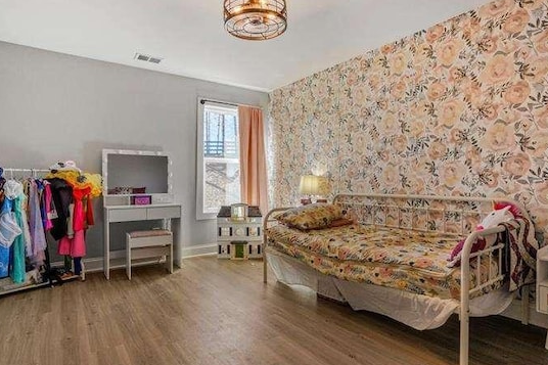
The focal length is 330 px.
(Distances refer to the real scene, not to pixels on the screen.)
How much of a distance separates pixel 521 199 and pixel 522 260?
499 mm

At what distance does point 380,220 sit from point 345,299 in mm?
1018

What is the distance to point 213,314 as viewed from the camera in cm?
255

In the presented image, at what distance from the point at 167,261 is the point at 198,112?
197cm

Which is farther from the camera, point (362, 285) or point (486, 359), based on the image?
point (362, 285)

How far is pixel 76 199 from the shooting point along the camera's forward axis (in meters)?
3.33

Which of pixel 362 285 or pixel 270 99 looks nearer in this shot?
pixel 362 285

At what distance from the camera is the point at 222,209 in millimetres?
4377

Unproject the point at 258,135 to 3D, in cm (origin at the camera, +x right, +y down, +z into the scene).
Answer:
(-23, -69, 485)

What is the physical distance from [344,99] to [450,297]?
98.4 inches

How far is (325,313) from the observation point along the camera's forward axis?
256 centimetres

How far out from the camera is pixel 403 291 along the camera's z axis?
2101mm

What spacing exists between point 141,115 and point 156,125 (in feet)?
0.69

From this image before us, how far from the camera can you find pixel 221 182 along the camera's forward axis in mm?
4749

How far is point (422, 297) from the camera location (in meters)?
1.98

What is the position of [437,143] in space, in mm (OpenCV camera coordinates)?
(1434, -342, 2841)

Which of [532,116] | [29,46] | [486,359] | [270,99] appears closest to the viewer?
[486,359]

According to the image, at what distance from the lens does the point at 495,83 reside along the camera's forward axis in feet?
8.08

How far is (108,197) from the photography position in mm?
3743

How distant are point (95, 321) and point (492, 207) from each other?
3090mm

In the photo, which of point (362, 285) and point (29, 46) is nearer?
point (362, 285)

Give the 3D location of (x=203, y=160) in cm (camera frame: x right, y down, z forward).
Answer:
(-96, -31, 455)

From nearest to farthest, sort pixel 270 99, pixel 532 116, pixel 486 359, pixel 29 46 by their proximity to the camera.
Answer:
pixel 486 359
pixel 532 116
pixel 29 46
pixel 270 99
